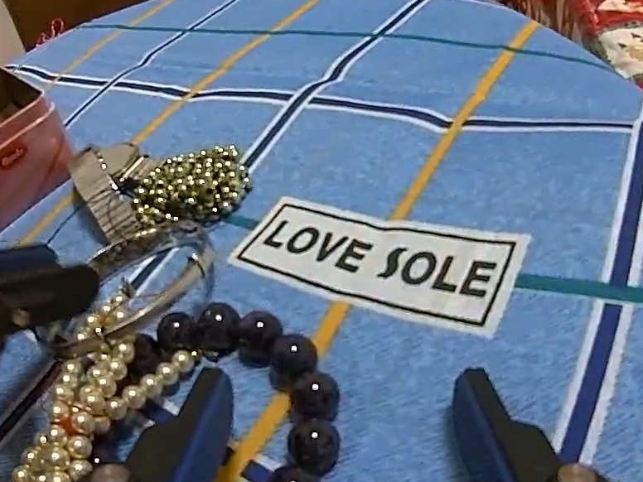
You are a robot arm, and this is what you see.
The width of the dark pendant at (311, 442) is 0.5 in.
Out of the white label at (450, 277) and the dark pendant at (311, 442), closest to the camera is the dark pendant.
